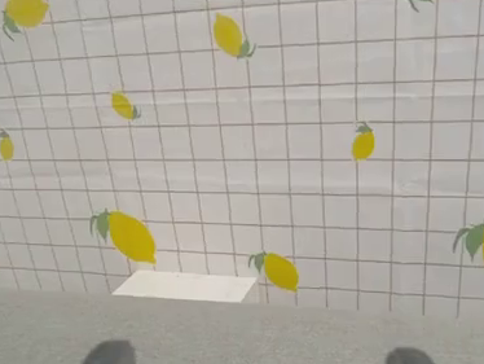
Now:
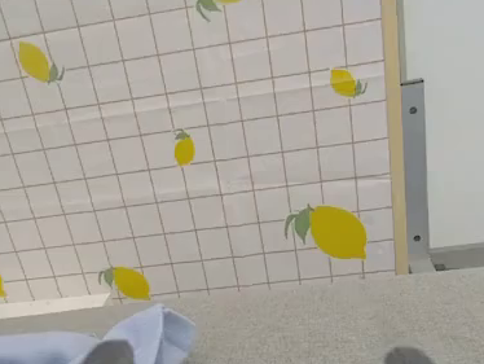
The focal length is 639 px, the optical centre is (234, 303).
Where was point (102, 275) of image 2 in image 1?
[253, 259]
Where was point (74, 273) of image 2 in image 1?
[226, 253]
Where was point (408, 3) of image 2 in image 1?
out of view
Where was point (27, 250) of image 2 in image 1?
[185, 223]
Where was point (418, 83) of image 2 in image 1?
out of view
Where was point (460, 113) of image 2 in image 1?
out of view
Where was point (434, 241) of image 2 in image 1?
out of view
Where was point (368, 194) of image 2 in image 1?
out of view
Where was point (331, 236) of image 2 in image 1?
out of view
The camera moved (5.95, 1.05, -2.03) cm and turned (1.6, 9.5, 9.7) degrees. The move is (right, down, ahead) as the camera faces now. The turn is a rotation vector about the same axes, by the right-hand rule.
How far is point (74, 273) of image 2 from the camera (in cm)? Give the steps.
Match in image 1: (226, 253)
Lens distortion: small
Without the rotation = (226, 253) rotated by (-1.6, -9.5, -9.7) degrees = (112, 281)
Shift in x = 112 − 74 = 38 px
Pixels from centre = 112 − 234 = -122 px
Depth = (focal length × move right − pixels from centre × move ahead) ÷ shift = (639 × 5.95 − (-122) × (-2.03)) ÷ 38 = (3802.05 − 247.66) ÷ 38 = 3554.39 ÷ 38 = 93.5 cm
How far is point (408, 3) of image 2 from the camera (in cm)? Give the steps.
Match in image 1: out of view, so can't triangulate
Estimated depth ≈ 87.2 cm
